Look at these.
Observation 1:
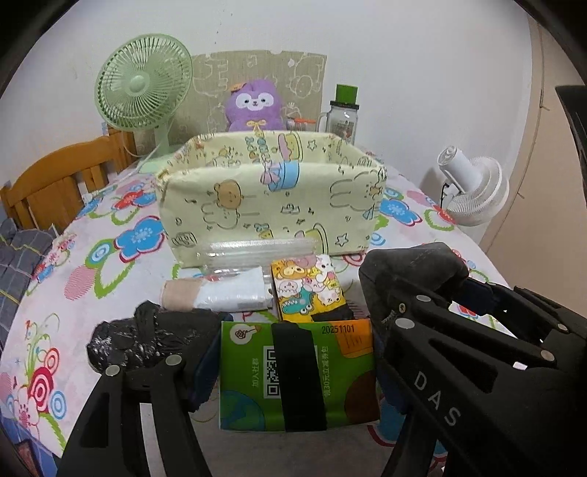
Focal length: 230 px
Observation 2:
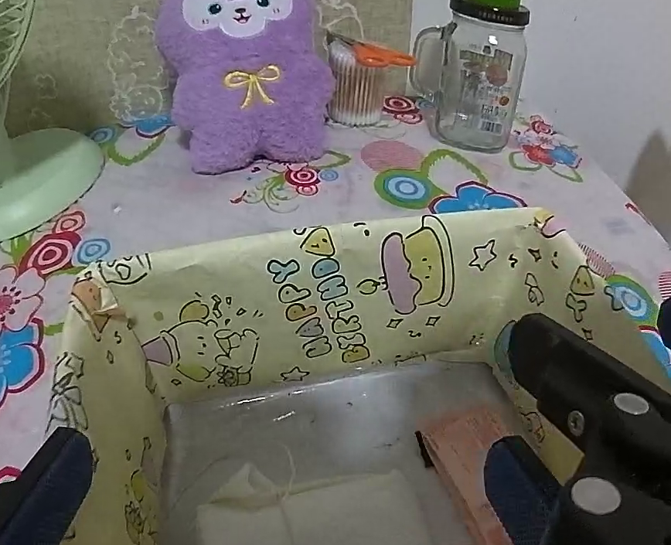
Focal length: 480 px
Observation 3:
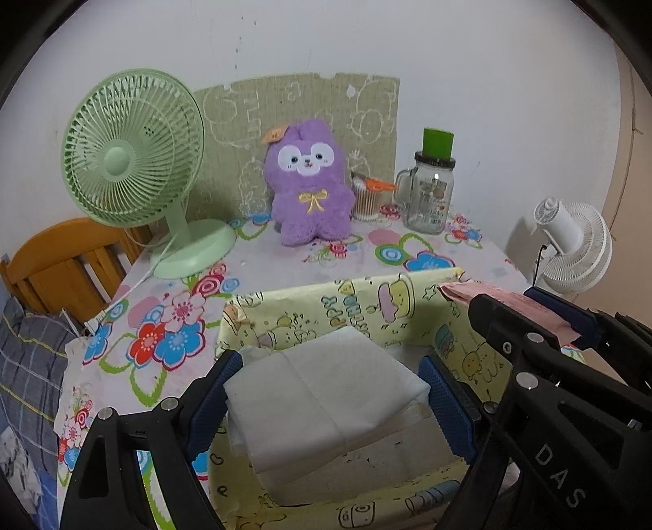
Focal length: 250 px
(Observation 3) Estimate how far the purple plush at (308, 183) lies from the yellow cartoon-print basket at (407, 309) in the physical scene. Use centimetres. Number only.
25.3
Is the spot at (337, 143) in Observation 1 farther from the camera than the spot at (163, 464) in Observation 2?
Yep.
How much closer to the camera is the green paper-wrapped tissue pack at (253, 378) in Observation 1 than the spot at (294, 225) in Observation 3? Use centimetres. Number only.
29.4
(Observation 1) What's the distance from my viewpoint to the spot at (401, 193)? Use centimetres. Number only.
37.7
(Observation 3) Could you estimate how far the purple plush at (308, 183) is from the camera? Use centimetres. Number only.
35.8
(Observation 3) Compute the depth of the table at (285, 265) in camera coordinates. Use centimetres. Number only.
36.3
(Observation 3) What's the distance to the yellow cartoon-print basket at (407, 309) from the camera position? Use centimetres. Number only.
20.3
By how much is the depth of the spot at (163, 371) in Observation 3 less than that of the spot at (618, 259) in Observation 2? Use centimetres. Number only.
10.0
